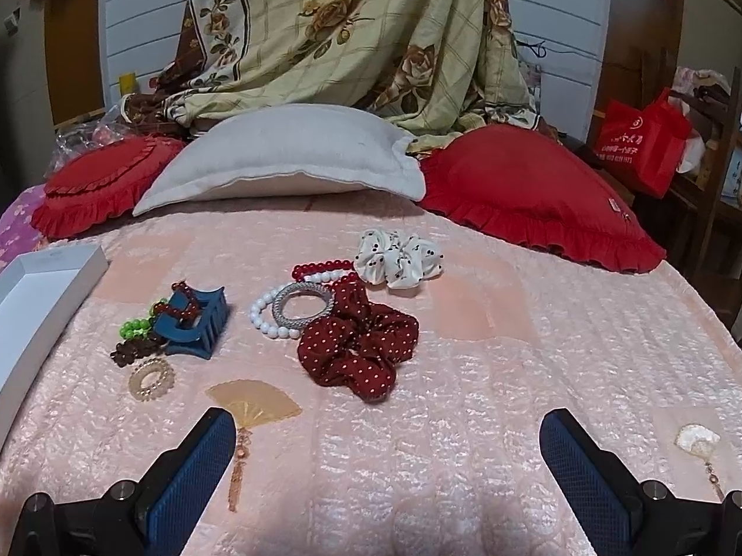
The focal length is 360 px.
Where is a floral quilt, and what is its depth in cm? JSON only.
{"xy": [356, 11], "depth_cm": 71.1}
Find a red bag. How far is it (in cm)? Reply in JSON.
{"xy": [646, 140], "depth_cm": 76.5}
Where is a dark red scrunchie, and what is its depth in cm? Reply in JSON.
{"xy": [358, 342], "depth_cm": 27.1}
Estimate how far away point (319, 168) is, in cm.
42.7
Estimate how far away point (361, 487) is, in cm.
20.8
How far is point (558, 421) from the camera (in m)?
0.095
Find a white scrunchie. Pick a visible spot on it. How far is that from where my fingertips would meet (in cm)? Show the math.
Where the fingertips would meet: pixel (384, 409), depth ≈ 12.9 cm
White scrunchie: pixel (400, 257), depth ≈ 33.9 cm
Ahead = object depth - fingertip depth = 33.9 - 12.9 = 21.0 cm
Right of the fingertips ≈ 1.6 cm
Down from the fingertips ≈ -8.5 cm
Total distance = √(ahead² + right² + down²) = √(21.0² + 1.6² + (-8.5)²) = 22.7 cm
